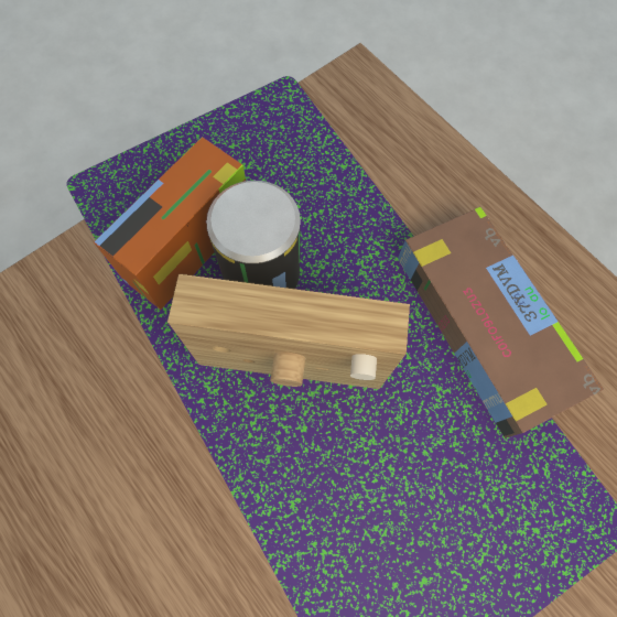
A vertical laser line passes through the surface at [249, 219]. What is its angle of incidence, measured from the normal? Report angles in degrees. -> 0
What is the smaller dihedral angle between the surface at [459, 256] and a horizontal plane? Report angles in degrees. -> 0
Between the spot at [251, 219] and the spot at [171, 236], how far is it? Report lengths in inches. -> 2.9
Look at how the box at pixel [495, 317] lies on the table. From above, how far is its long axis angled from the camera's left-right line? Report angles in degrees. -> 64
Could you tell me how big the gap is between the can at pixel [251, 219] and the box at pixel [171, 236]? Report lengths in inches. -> 0.6
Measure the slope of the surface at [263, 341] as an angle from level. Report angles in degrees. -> 90
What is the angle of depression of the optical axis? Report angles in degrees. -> 70
